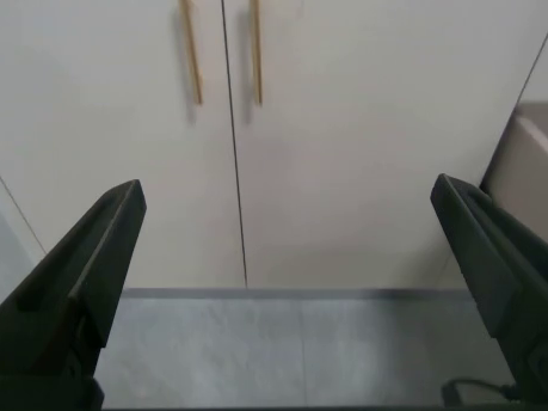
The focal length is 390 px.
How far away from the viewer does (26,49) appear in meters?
0.484

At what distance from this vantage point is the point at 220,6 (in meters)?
0.456

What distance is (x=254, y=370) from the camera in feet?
2.643

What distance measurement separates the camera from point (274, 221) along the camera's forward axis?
70.7cm

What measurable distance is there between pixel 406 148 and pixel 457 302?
516mm

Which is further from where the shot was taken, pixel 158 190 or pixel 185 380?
pixel 185 380

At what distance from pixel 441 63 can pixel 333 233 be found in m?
0.343

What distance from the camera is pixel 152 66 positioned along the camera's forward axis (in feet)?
1.655

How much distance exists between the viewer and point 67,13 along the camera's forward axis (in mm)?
456

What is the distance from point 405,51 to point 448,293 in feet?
2.131

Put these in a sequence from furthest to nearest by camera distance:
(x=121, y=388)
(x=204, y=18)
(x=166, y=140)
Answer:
(x=121, y=388)
(x=166, y=140)
(x=204, y=18)

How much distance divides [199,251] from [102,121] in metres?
0.312

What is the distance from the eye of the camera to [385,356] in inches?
32.85

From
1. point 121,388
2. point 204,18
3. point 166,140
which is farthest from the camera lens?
point 121,388

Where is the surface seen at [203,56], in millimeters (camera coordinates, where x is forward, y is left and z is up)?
(498, 92, 194)

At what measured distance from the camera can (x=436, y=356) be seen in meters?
0.839

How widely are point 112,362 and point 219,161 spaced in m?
0.523

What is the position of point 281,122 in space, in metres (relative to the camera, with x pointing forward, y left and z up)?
(0.567, -0.010, 0.122)

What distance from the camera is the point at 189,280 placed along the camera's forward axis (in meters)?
0.818

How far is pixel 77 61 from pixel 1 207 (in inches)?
13.70

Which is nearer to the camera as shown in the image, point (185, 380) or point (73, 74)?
point (73, 74)

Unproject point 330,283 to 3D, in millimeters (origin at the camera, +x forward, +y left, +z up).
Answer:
(840, -121, -170)

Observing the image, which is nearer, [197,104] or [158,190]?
[197,104]
